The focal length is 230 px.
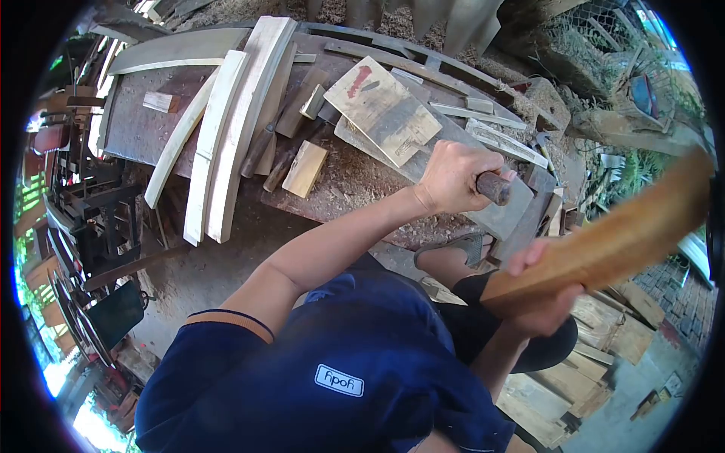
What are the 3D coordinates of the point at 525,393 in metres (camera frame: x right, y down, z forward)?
(0.841, 0.889, 0.794)

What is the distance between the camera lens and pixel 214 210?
526 millimetres

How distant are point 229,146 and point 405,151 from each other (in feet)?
1.321

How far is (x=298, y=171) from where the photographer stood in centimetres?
51.7

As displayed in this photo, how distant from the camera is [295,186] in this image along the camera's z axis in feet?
1.746

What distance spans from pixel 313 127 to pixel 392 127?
0.224 m

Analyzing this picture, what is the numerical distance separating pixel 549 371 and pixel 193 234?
1651mm

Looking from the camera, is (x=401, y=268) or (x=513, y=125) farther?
(x=401, y=268)

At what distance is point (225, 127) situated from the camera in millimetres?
444

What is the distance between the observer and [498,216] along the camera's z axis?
0.461 meters

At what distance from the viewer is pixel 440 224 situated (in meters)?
0.616

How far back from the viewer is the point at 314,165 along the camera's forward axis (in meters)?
0.513

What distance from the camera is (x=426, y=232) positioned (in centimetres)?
62.0

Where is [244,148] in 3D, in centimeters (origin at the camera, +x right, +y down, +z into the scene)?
(-30.1, -19.5, 47.9)

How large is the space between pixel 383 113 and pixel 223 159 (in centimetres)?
39.4

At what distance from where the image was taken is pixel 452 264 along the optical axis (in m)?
0.534

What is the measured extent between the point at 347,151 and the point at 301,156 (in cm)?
11.4

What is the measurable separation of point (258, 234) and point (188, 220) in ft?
2.323

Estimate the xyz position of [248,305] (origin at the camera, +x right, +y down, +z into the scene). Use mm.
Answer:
(-113, 72, 189)
